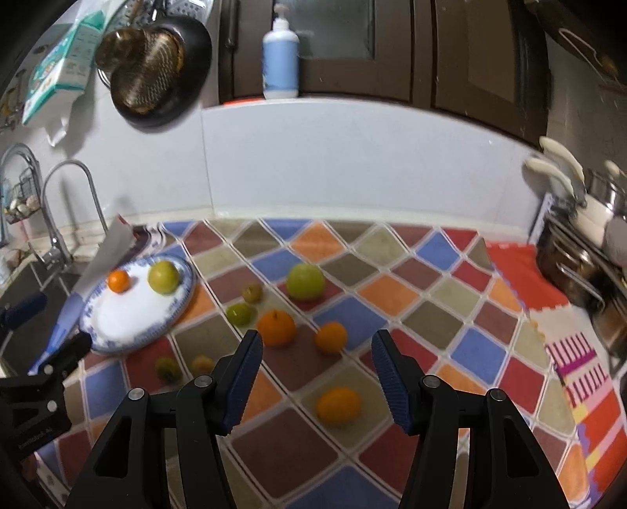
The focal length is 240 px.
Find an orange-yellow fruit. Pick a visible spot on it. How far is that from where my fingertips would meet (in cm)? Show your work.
Where the fingertips would meet: pixel (318, 336), depth ≈ 12.9 cm
Orange-yellow fruit: pixel (332, 338), depth ≈ 23.9 cm
Ahead = object depth − fingertip depth = 23.9 − 12.9 = 11.0 cm
Right of the fingertips ≈ 1.4 cm
Down from the fingertips ≈ 3.4 cm
Total distance = √(ahead² + right² + down²) = √(11.0² + 1.4² + 3.4²) = 11.6 cm
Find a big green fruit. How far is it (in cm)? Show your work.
Pixel: (305, 281)
Edges: (286, 282), (325, 282)
Size in pixels = 325 − 286 = 39 px
Actual size ≈ 4.9 cm
Depth = focal length × actual size / size in pixels = 240 × 4.9 / 39 = 30.2 cm
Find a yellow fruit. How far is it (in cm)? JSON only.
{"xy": [338, 407], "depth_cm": 17.6}
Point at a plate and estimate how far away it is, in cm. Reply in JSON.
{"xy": [120, 322], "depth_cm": 25.6}
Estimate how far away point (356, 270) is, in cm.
37.1
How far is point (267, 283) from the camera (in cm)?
34.2
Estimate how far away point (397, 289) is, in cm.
33.4
